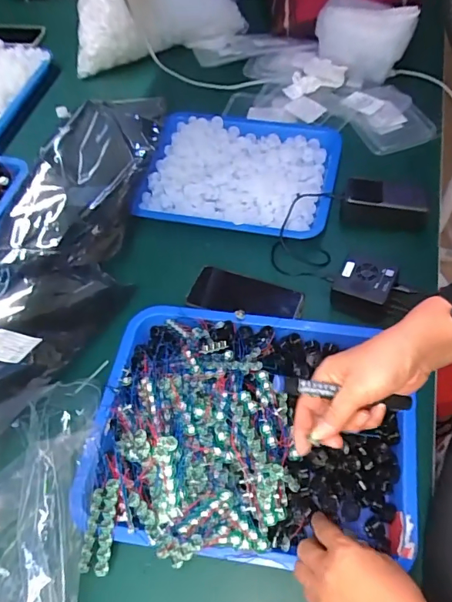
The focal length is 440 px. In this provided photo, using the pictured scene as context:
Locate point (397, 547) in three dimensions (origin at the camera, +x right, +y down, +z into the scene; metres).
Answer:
(0.182, 0.261, 0.438)

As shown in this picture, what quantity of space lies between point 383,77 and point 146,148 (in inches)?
18.60

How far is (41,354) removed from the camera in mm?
592

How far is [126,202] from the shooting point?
74.0 centimetres

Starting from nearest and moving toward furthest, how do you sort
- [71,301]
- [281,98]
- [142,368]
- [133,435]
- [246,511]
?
[246,511], [133,435], [142,368], [71,301], [281,98]

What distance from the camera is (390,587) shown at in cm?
33.0

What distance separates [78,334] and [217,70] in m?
0.562

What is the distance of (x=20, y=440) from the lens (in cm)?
51.9

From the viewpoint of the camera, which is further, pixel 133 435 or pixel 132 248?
pixel 132 248

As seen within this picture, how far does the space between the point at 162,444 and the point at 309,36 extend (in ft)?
2.641

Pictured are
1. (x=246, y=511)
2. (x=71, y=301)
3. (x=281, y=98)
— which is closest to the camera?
(x=246, y=511)

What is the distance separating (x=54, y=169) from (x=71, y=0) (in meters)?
0.495

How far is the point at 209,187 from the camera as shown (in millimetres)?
743

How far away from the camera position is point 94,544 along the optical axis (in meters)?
0.462

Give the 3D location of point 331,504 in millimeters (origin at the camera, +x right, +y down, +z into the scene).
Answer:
(120, 231, 478)

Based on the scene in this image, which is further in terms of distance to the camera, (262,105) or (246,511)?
(262,105)

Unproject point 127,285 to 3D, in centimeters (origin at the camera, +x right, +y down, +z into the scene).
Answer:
(-14.8, -2.2, 69.1)

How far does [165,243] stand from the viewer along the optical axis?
712mm

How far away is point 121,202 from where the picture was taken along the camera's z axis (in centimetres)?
73.0

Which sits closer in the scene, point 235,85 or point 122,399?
point 122,399

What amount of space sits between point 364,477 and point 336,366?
0.565ft

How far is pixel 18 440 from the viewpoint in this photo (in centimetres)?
51.9

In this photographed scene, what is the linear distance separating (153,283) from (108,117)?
29.9 cm
